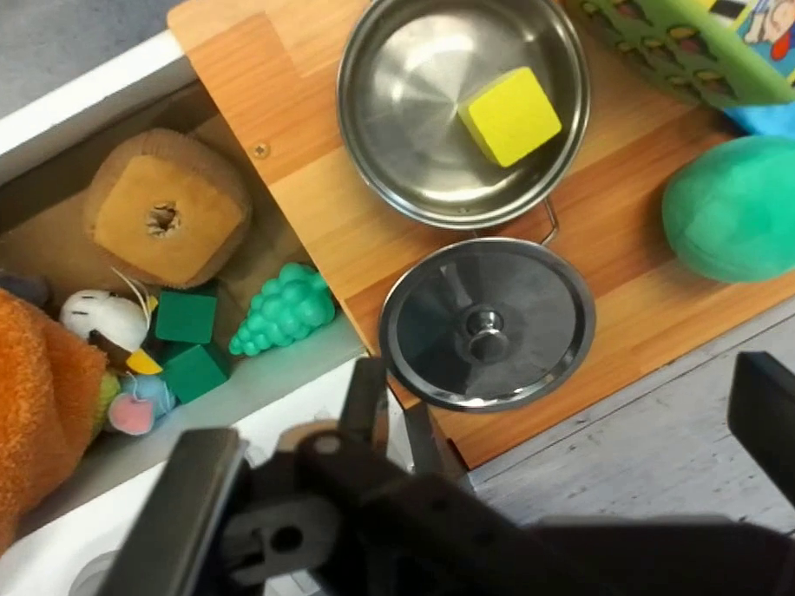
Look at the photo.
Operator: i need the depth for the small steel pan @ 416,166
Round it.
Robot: Depth: 27 centimetres.
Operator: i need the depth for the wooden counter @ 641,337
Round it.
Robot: Depth: 32 centimetres.
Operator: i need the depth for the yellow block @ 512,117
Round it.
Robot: Depth: 25 centimetres.
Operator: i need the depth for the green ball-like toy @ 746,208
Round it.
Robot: Depth: 25 centimetres.
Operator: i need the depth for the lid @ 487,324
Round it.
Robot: Depth: 29 centimetres.
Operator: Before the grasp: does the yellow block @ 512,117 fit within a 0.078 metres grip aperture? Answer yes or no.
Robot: Yes
